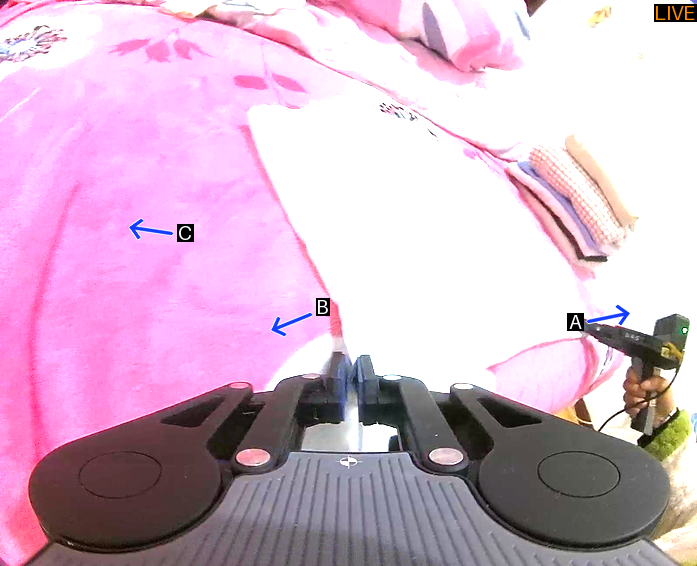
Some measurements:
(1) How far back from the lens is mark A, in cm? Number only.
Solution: 110.8
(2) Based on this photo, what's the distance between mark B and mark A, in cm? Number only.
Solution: 165.0
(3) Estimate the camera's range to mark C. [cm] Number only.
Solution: 13.6
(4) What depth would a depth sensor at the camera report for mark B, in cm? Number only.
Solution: 15.5
